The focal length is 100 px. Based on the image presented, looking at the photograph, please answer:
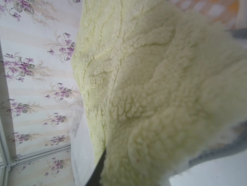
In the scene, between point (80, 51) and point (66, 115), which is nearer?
point (80, 51)

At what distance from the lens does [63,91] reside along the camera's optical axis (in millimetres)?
569

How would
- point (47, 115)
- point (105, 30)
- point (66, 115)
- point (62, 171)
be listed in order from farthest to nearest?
1. point (62, 171)
2. point (66, 115)
3. point (47, 115)
4. point (105, 30)

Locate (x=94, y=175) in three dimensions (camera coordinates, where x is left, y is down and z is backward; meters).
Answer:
(0.018, 0.047, -0.063)

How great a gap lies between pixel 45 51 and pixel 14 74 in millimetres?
155

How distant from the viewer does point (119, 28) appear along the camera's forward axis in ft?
0.430

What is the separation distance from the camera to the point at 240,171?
16.8 cm

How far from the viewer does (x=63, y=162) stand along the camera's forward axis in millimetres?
807

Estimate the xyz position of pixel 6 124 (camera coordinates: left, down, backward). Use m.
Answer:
(0.597, 0.147, -0.510)

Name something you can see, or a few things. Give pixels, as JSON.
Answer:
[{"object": "pale yellow fleece blanket", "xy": [147, 80]}]

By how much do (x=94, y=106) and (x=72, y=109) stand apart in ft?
2.045

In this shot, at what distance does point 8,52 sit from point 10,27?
0.288ft

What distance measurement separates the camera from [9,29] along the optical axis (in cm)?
33.1

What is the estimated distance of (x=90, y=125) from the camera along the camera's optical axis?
13.2 centimetres

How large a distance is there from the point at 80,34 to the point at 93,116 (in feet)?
0.598

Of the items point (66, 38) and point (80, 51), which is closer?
point (80, 51)

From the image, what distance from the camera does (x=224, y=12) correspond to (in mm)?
120

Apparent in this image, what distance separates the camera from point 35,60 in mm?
417
